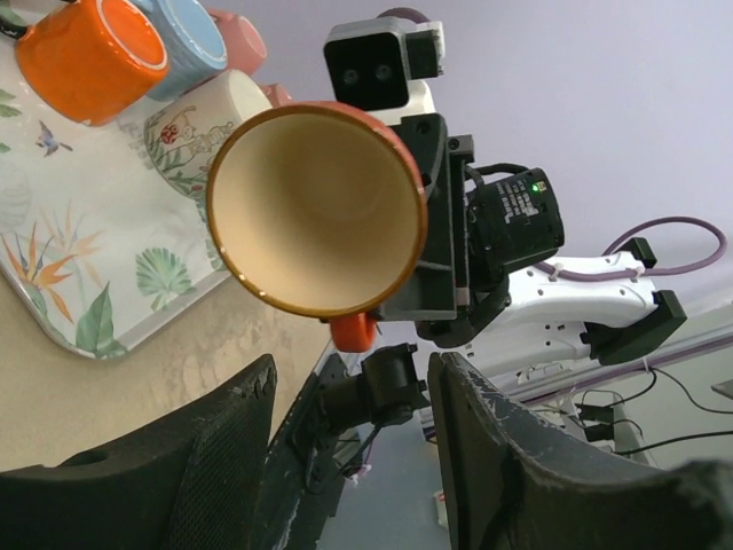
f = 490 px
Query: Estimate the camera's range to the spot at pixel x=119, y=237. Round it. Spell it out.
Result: forty-five centimetres
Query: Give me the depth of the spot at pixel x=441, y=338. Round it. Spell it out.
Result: thirty-seven centimetres
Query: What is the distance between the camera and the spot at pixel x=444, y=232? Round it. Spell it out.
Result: twenty-three centimetres
